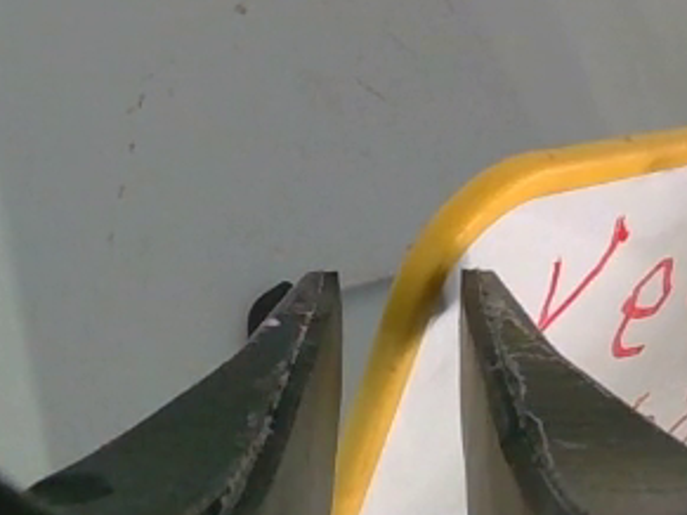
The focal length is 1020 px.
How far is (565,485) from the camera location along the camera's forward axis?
0.073m

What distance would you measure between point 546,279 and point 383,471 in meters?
0.042

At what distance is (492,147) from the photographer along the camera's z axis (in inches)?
16.17

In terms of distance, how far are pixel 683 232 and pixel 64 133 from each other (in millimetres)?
187

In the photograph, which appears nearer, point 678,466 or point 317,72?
point 678,466

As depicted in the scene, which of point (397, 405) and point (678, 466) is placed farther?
point (397, 405)

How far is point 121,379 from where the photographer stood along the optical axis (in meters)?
0.296

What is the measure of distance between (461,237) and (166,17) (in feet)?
0.705

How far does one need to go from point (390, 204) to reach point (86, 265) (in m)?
0.119

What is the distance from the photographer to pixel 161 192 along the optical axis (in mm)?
318

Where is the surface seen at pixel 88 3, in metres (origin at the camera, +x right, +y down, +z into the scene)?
(-0.080, -0.080, 0.319)

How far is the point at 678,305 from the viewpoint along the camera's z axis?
0.216 metres

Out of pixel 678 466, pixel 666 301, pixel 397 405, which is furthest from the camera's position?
pixel 666 301

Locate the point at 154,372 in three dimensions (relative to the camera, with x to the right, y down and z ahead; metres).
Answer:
(-0.054, 0.032, 0.302)

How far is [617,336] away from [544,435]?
0.125 metres

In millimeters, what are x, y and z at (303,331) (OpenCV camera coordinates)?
(-4, 8, 117)

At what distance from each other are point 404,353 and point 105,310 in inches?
6.30

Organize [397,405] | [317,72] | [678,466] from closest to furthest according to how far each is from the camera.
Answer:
[678,466]
[397,405]
[317,72]

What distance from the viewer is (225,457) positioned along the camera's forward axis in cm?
8.3

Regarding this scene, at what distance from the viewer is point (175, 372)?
1.004 feet

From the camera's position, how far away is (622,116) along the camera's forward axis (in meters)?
0.470

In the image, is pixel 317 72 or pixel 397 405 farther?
pixel 317 72

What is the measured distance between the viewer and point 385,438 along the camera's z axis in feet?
0.556
